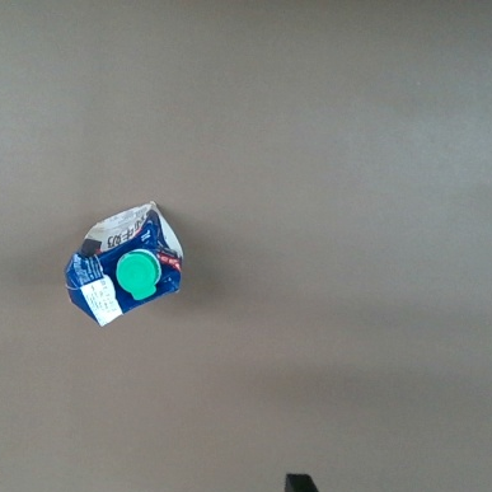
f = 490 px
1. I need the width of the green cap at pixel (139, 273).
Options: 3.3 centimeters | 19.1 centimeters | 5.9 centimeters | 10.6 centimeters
3.3 centimeters
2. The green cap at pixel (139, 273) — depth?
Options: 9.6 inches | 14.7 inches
14.7 inches
